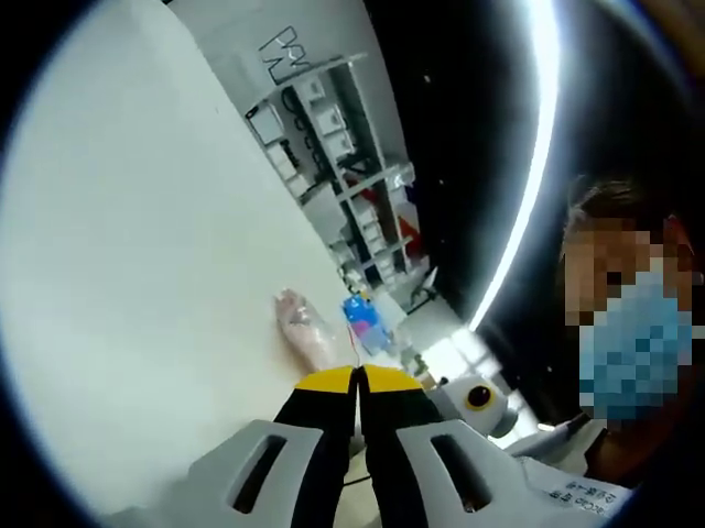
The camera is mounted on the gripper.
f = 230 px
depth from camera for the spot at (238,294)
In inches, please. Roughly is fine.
7 in

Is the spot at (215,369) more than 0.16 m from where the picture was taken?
No

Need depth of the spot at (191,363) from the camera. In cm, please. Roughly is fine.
8 cm

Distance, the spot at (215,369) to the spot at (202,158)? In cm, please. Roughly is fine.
25 cm

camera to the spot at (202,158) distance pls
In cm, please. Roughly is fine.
22 cm

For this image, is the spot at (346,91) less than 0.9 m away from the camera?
No

